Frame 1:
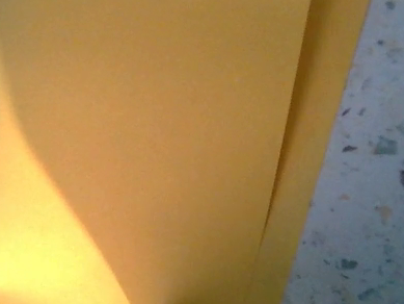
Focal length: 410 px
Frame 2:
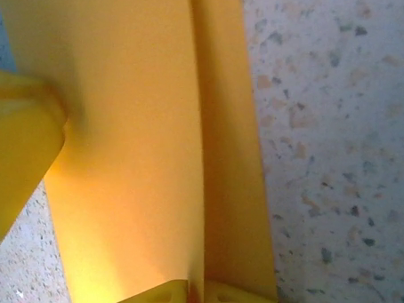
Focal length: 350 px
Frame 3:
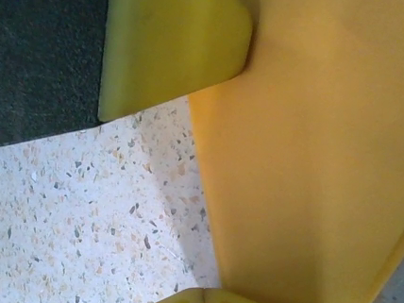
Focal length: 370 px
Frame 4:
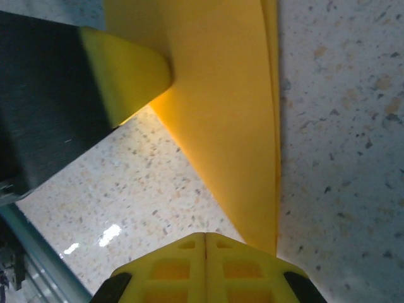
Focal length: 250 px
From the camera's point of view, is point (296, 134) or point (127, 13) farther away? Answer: point (127, 13)
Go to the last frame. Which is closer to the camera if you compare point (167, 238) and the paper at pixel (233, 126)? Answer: the paper at pixel (233, 126)
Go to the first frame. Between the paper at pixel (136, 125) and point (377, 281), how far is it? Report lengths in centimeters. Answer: 5.7 centimeters
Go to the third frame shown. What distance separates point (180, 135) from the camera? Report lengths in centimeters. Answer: 10.6 centimeters
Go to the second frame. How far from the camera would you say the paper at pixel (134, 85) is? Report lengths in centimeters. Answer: 9.0 centimeters
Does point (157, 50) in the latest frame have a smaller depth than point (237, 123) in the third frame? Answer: no
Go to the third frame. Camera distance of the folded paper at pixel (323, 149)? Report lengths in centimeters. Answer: 7.7 centimeters
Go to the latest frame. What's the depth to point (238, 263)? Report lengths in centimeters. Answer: 7.1 centimeters
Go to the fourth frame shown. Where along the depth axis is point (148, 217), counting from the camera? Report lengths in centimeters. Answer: 14.3 centimeters
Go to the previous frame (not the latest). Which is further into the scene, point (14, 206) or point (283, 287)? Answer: point (14, 206)
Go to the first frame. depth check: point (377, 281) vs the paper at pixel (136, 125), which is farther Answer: the paper at pixel (136, 125)
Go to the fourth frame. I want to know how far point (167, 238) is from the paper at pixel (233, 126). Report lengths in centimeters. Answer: 7.5 centimeters
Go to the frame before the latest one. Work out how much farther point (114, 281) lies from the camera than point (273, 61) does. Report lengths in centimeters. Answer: 3.5 centimeters
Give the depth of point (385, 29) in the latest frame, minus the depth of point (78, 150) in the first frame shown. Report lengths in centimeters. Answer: -3.7 centimeters
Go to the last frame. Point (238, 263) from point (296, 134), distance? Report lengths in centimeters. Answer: 4.7 centimeters
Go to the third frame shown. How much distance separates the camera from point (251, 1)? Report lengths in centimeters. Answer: 9.1 centimeters
